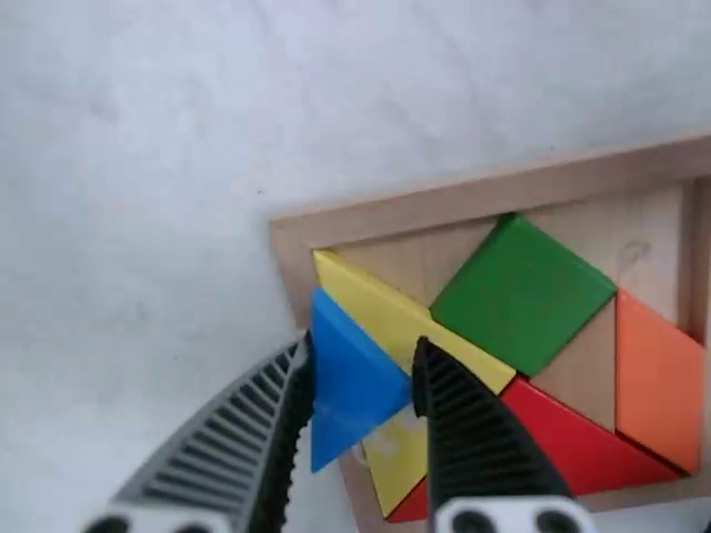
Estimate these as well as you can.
how far away is the wooden tray located at (390, 210) from the camera in this shot
a: 128mm
b: 31mm
c: 258mm
d: 63mm
a
So how far away from us is the spot at (701, 476) in this picture?
a: 159mm
b: 102mm
c: 42mm
d: 65mm
a
Find the distance between the spot at (512, 468) and the wooden tray located at (390, 210).
a: 67mm
b: 127mm
a
Give me the direct distance from the spot at (541, 123) to the spot at (11, 460).
a: 427mm
b: 1975mm
c: 198mm
d: 918mm
c
What's the camera's distance to the spot at (11, 460)?
a: 171mm
b: 360mm
a
For this image, determine the depth of the spot at (664, 189).
a: 234mm
b: 131mm
b
